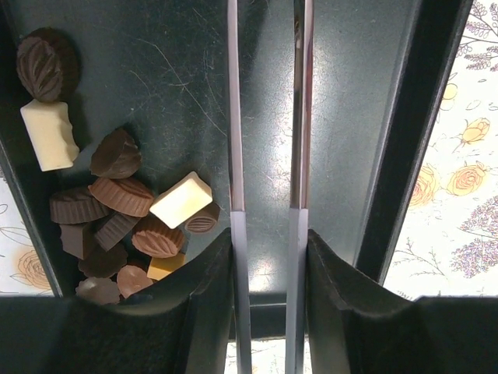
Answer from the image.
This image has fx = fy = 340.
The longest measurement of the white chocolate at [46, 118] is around 36 millimetres.
